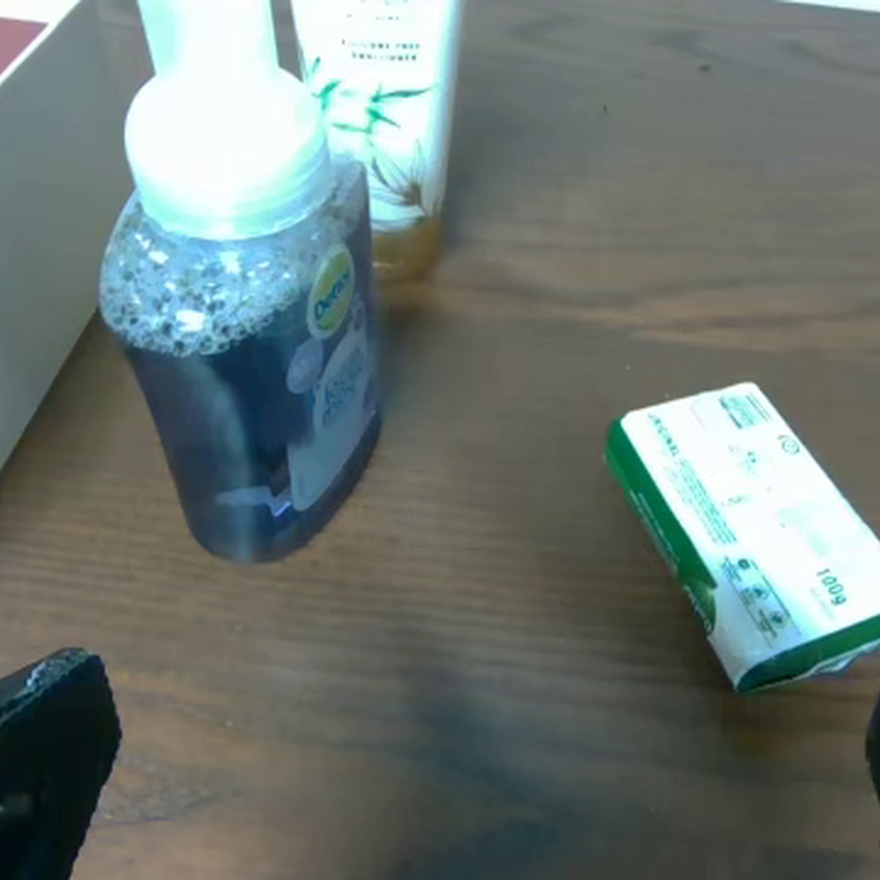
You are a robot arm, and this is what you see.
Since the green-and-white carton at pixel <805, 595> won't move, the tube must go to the right in the image to meet it.
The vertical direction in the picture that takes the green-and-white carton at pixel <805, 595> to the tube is up.
